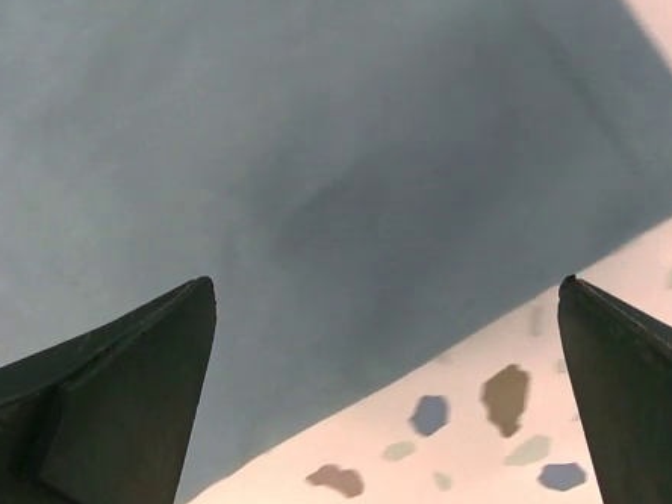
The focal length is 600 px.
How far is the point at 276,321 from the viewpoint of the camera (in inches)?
7.43

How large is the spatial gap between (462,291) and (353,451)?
68 millimetres

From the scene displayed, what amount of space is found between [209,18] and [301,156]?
0.145 ft

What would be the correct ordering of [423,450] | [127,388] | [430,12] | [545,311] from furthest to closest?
[423,450]
[545,311]
[430,12]
[127,388]

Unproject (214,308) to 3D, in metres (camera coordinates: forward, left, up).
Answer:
(0.154, 0.030, -0.014)

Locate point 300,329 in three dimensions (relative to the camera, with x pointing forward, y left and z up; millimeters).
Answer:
(189, 11, -24)

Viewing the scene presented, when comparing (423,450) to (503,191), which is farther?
(423,450)

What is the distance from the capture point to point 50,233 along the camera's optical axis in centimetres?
18.6

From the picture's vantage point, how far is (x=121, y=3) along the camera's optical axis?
0.161m

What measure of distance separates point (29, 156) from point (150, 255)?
0.044 metres

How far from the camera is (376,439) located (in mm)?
200

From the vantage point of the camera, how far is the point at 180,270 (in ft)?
0.610

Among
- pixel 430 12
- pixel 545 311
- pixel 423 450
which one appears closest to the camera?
pixel 430 12

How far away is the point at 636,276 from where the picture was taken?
0.563 feet

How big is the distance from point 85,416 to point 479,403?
0.434 feet

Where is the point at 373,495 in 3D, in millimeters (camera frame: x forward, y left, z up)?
(208, -13, -84)

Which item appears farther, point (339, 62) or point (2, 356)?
point (2, 356)

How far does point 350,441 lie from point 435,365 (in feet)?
0.131

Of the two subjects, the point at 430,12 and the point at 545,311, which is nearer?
the point at 430,12

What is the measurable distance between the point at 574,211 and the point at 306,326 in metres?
0.088

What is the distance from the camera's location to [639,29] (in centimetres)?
14.8

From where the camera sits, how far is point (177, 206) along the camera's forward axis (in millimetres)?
179

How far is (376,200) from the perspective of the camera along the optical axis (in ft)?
0.564
